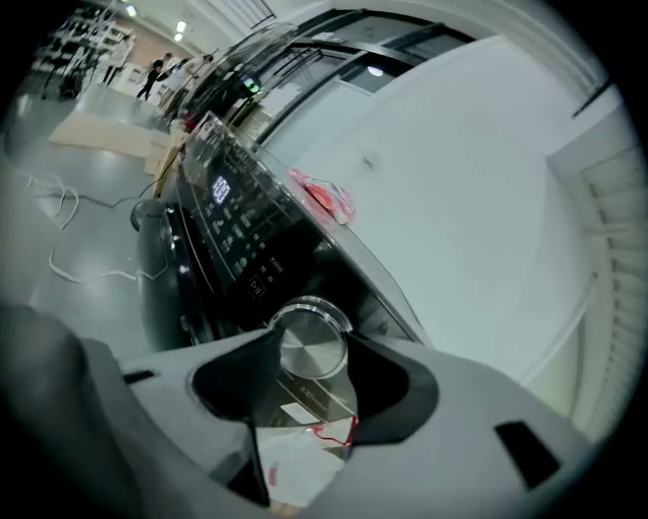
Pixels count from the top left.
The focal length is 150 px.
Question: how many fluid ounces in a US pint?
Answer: 16 US fluid ounces

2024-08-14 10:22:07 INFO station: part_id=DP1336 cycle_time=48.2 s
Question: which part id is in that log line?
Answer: DP1336

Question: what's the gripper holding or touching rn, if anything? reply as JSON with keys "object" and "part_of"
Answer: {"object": "round silver knob", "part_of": "black appliance with a lit panel"}

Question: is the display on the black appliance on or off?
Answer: It's on, with glowing white digits and icons.

Question: Can you see whether the point at (x=393, y=204) or the lit control panel located at (x=234, y=228) is farther from the camera?
Answer: point at (x=393, y=204)

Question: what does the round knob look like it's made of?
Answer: It looks like brushed metal, probably with a silver finish.

Question: Range to the point at (x=421, y=198), in cm? Digits only.
Answer: 69.1

